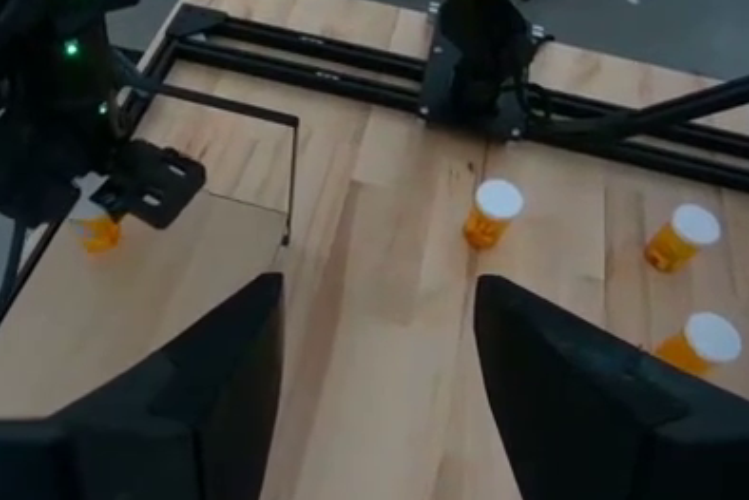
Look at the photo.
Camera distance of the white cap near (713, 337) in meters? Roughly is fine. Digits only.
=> 0.52
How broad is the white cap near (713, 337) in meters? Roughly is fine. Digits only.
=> 0.05
